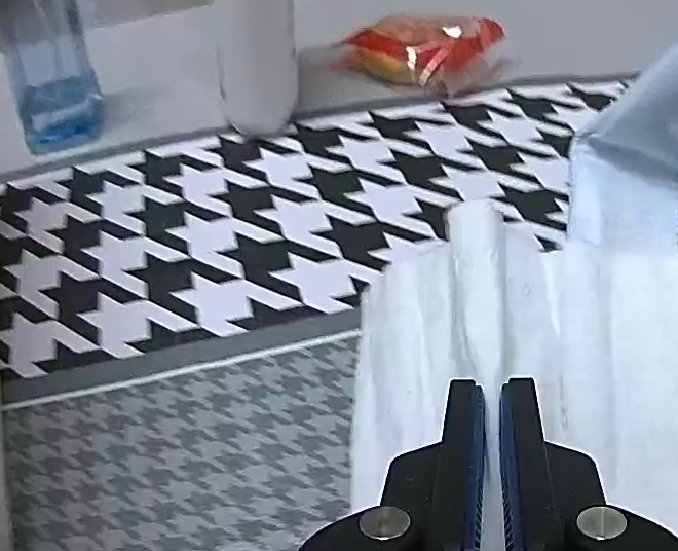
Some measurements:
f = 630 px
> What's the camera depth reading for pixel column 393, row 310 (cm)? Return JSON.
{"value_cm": 14.5}
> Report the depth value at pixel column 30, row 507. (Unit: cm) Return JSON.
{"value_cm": 16.3}
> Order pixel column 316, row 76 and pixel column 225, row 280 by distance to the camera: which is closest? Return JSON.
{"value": "pixel column 225, row 280"}
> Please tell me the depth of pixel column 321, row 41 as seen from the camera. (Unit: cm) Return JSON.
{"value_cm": 34.9}
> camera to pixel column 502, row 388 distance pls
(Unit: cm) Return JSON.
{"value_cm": 11.6}
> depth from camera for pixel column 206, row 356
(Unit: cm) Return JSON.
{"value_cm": 19.9}
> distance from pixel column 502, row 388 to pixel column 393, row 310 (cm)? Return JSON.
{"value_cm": 3.7}
